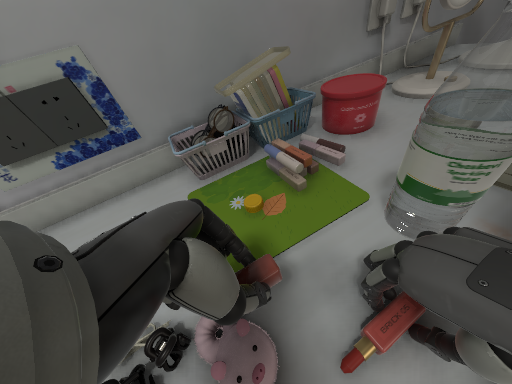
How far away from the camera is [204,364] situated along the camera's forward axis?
170 millimetres

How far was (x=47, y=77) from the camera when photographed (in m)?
0.287

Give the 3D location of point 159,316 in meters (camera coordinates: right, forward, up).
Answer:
(-0.110, 0.209, -0.141)

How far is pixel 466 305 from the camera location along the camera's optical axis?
0.085m

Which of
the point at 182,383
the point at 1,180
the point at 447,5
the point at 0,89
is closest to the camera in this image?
the point at 182,383

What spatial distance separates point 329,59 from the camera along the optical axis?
0.492m

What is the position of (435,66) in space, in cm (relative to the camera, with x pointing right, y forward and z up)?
(42.5, 43.5, 29.7)

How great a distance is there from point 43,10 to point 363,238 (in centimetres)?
52.7

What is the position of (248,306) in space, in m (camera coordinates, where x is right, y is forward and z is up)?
(-0.004, 0.097, -0.061)

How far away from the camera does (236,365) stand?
0.142 metres

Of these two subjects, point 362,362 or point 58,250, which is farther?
point 362,362

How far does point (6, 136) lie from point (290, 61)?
21.97 inches

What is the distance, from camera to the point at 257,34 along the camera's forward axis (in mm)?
386

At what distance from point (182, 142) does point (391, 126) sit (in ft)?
1.479

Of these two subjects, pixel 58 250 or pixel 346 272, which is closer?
pixel 58 250

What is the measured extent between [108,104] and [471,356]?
20.04 inches

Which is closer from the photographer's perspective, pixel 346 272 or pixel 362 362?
pixel 362 362

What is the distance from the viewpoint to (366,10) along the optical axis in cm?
46.7

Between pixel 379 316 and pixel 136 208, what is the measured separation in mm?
409

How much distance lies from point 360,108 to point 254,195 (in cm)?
26.8

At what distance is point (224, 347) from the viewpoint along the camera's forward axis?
154mm

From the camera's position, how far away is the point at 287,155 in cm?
31.7

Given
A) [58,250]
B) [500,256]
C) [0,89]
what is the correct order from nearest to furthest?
[58,250]
[500,256]
[0,89]
